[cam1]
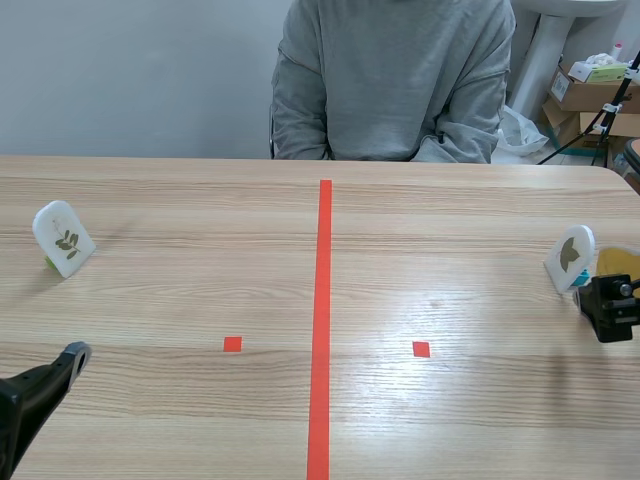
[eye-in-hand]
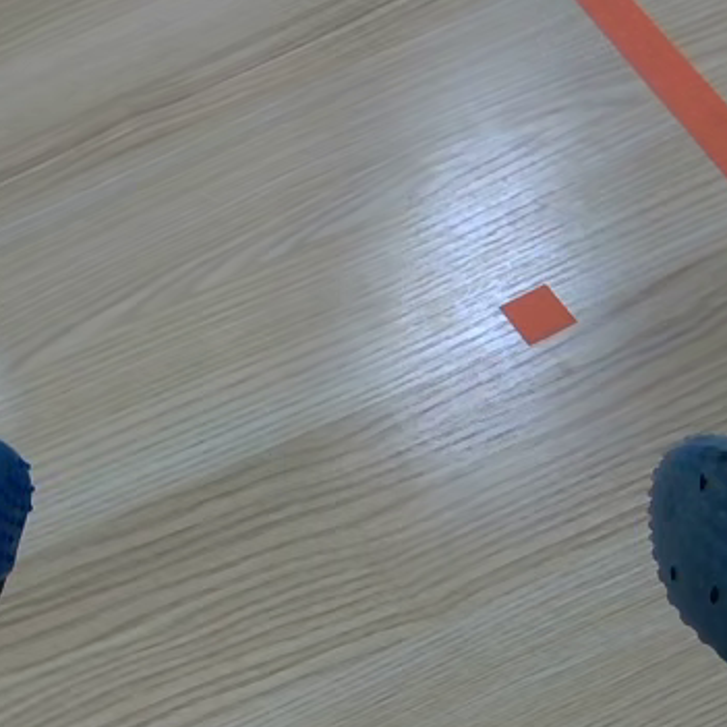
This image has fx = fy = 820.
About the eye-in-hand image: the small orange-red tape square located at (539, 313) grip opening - 0.02 meters
